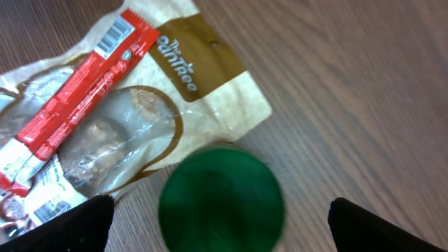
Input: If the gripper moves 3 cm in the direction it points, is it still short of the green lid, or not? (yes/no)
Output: No.
